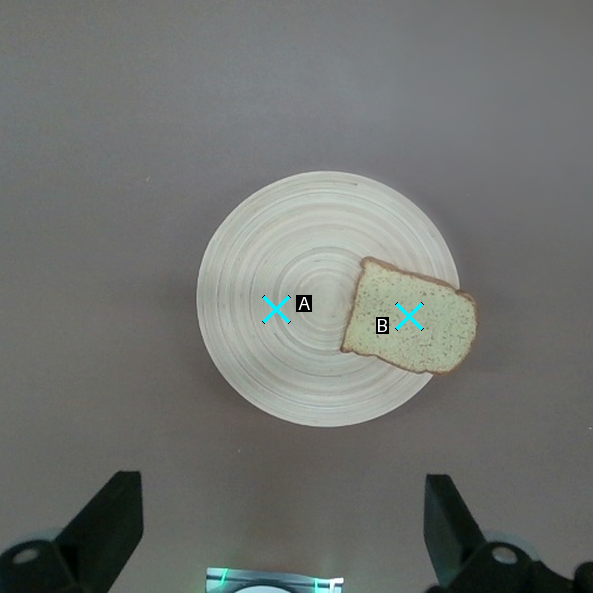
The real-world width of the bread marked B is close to 5.6in.
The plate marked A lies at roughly 22.7in from the camera.
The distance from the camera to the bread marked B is 21.2in.
